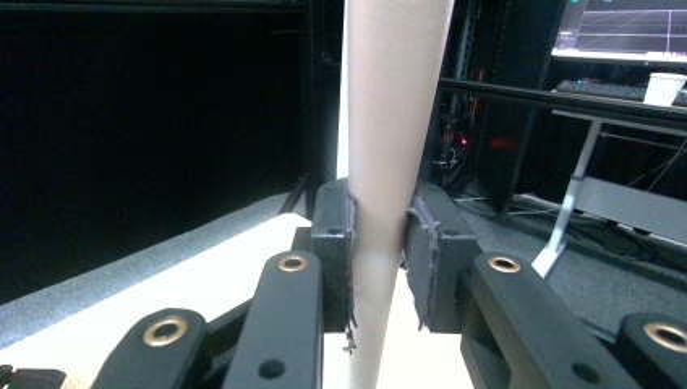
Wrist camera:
sensor-to-pale handle at pixel [388, 146] distance (meters): 0.08
distance from the spot at pixel [182, 89] to the spot at pixel [180, 44] (meters): 0.14
z offset the spot at pixel [226, 182] from the spot at pixel [371, 196] (meters): 1.36
camera-to-spot at pixel [631, 279] distance (meters): 1.32
Euclidean the spot at pixel [226, 182]–the pale handle at pixel [388, 146] (meters): 1.45
range to the spot at pixel [618, 214] (meters): 1.25
est. distance the spot at pixel [618, 214] to the spot at pixel [371, 196] (meters): 1.52
the spot at pixel [520, 109] behind the spot at pixel [180, 44] (depth) (meters): 0.31
